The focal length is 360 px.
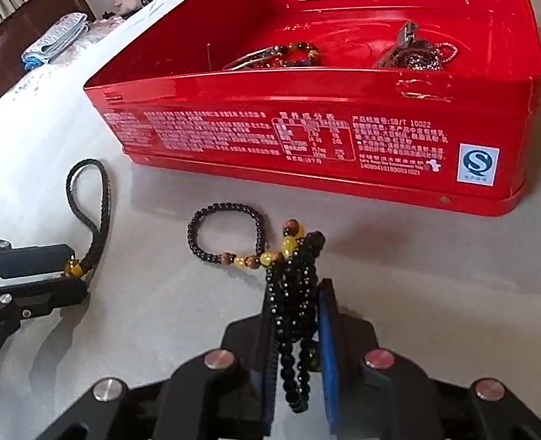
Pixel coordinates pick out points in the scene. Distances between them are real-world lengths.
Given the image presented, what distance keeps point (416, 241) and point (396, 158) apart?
0.116 ft

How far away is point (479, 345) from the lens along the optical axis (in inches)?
4.20

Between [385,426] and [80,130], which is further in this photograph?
[80,130]

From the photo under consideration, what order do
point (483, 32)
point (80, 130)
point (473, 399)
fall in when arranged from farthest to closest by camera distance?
point (80, 130) > point (483, 32) > point (473, 399)

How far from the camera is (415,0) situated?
0.26 meters

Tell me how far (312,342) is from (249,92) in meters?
0.10

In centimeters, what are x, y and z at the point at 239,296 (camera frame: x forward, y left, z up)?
(15.2, 1.3, -3.3)

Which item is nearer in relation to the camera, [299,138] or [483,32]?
[299,138]

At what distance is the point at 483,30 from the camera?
0.22 m

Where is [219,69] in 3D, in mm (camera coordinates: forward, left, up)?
(290, 46, 129)

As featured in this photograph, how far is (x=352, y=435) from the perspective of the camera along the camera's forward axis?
0.228 feet

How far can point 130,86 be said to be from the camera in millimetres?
169

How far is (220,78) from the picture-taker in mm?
140

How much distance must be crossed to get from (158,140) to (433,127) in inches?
6.00

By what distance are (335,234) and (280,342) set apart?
64 millimetres

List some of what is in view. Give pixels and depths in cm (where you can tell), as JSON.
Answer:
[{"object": "red tin", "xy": [297, 148], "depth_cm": 15.4}, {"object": "bead bracelet", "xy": [227, 230]}, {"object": "cord", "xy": [105, 218]}]

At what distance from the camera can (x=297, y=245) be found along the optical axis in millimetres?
116

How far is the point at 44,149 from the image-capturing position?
327mm
